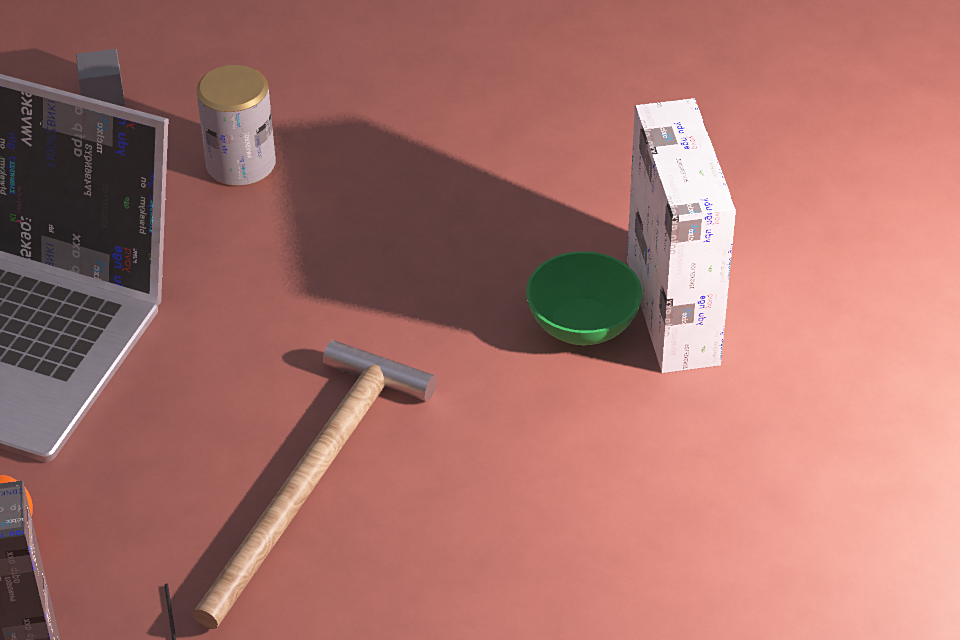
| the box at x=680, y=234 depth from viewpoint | 7 feet. |
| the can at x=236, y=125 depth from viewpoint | 8 feet. |
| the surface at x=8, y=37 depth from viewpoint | 8 feet. |
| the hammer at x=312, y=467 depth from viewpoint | 7 feet. |
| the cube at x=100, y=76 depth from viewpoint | 8 feet. |
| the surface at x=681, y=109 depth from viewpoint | 7 feet. |
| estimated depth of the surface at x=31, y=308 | 7 feet. |
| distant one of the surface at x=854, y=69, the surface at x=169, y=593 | The surface at x=854, y=69. |
